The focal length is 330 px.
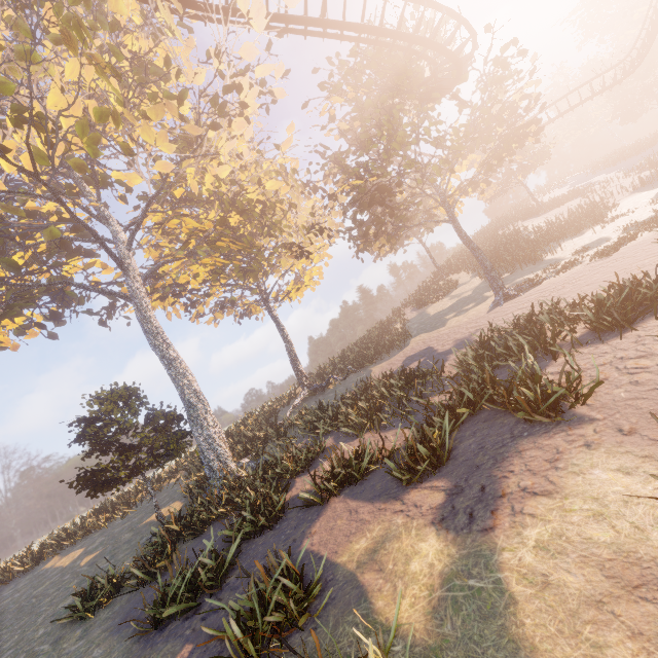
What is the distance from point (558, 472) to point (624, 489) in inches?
38.8

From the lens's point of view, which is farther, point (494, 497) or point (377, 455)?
point (377, 455)

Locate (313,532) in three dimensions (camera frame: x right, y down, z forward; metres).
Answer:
(-0.40, 5.08, 8.23)

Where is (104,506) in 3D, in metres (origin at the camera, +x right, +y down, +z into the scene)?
(-14.15, 11.17, 20.72)

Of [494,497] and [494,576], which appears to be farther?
[494,497]

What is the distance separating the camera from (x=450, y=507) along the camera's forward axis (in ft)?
21.1

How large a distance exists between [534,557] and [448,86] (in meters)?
23.6

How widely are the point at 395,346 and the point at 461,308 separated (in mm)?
5959

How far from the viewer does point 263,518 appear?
8.97m

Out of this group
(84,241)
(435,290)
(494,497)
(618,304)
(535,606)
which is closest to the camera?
(535,606)

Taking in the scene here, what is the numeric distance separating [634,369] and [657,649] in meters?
6.33

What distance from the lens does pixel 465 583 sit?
15.7ft

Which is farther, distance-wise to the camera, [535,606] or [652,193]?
[652,193]

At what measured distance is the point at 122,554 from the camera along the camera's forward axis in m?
13.7

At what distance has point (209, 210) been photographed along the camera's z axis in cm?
2588

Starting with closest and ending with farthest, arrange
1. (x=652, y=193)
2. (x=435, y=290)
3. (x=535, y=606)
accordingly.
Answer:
(x=535, y=606), (x=652, y=193), (x=435, y=290)

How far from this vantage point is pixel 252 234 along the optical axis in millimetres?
24234

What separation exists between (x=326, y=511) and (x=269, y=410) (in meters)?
16.2

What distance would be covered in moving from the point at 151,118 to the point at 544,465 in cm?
1910

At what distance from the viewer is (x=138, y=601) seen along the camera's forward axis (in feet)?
31.2

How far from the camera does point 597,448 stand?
603 centimetres

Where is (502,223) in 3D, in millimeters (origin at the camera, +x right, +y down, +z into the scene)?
(23103, -14054, 43875)

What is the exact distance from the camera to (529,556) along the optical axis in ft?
15.5
